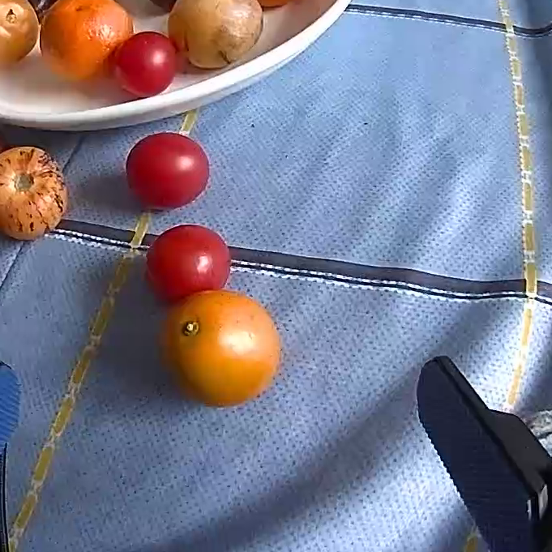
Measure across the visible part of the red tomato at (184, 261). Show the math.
True size ≈ 2.9 cm
Edges: (146, 272), (227, 249)
Size in the image = √((227 - 146)² + (272 - 249)²) = 84 px
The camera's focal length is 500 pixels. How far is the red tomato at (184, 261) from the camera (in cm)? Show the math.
Depth = focal length × true size / size in the image = 500 × 2.9 / 84 = 17.3 cm
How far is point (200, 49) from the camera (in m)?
0.219
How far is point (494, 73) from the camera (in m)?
0.220
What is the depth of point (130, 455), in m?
0.160
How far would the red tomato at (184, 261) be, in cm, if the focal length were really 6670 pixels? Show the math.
Depth = focal length × true size / size in the image = 6670 × 2.9 / 84 = 230.3 cm
